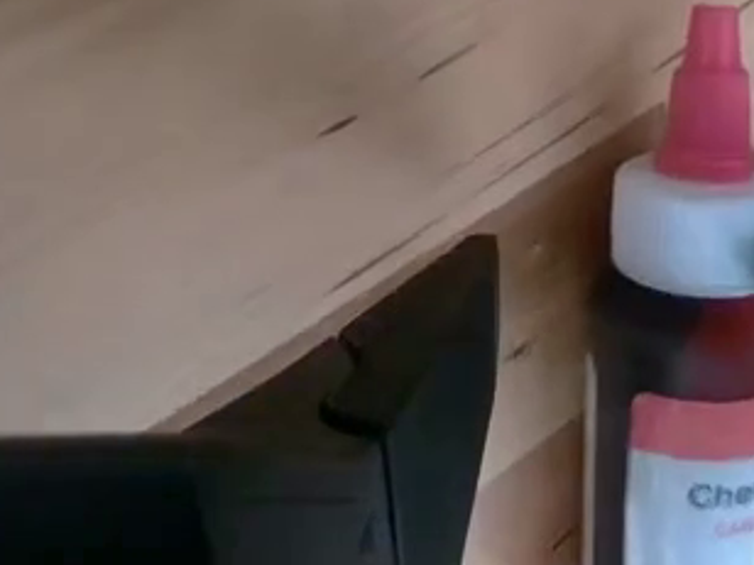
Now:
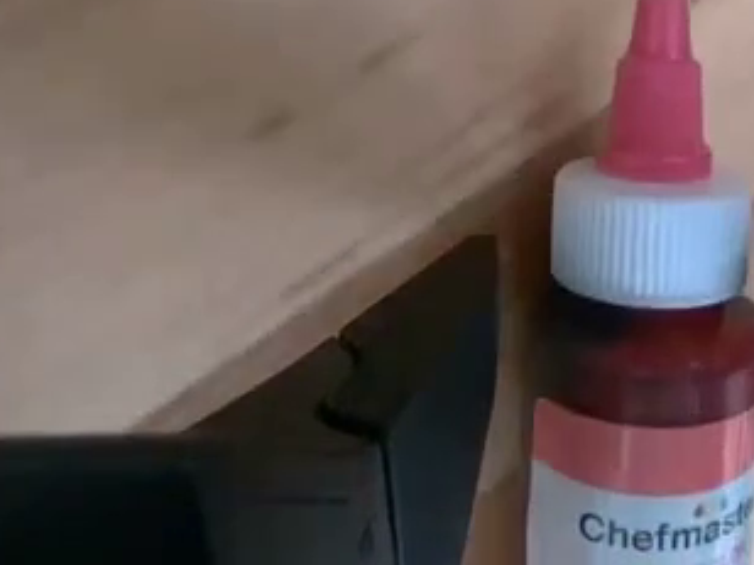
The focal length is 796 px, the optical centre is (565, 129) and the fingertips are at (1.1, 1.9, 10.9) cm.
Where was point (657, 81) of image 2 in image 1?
[710, 87]
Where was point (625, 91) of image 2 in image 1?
[681, 96]
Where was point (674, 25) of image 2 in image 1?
[726, 37]
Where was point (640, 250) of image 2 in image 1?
[692, 243]
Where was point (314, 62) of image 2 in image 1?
[385, 65]
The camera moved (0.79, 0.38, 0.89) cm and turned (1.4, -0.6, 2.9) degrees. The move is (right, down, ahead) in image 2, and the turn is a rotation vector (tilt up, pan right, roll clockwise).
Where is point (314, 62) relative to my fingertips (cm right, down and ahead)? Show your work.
In image 1: (385, 65)
Lens distortion: small
With the camera's turn undone = (385, 65) rotated by (-1.4, 0.6, -2.9) degrees = (392, 94)
Parallax in x = 392 - 314 = 78 px
Pixels from centre = 392 - 565 = -173 px
Depth = (focal length * move right - pixels from centre * move ahead) / parallax = (796 * 0.79 - (-173) * 0.89) / 78 = (628.84 - (-153.97)) / 78 = 782.81 / 78 = 10.0 cm
Right of the camera = (x - centre x) * depth / focal length = (314 - 565) * 10.0 / 796 = -3.2 cm
Down from the camera = (y - centre y) * depth / focal length = (62 - 129) * 10.0 / 796 = -0.8 cm
Offset = (right, down, depth) - fingertips = (-3.2, -0.8, 10.0) - (1.1, 1.9, 10.9) = (-4.3, -2.7, -0.9) cm
Between the fingers? no
